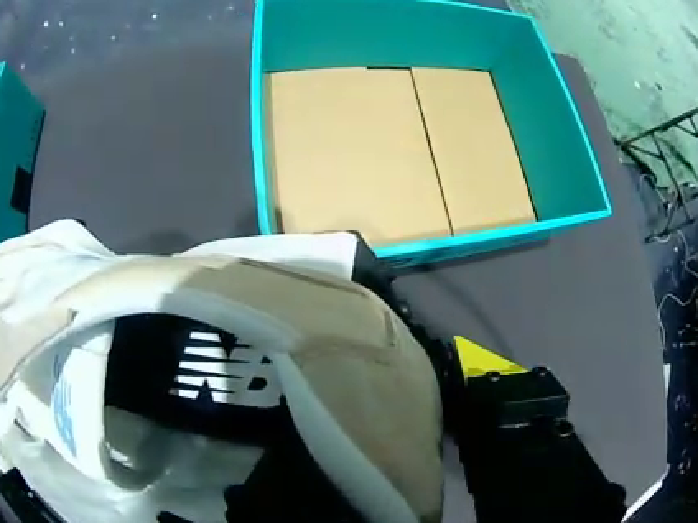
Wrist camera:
Question: Need depth of the spot at [481, 92] from the camera. Roughly is fine. Reply in plain English.
Answer: As far as I can tell, the spot at [481, 92] is 18 inches from the camera.

Question: what depth is the spot at [662, 13] at
Roughly is fine. Reply in plain English.
Answer: The distance between the lens and the spot at [662, 13] is 82 inches.

Question: If I'm looking through this camera, how far away is the spot at [628, 56]? Roughly is fine. Reply in plain English.
Answer: The camera is separated from the spot at [628, 56] by 67 inches.

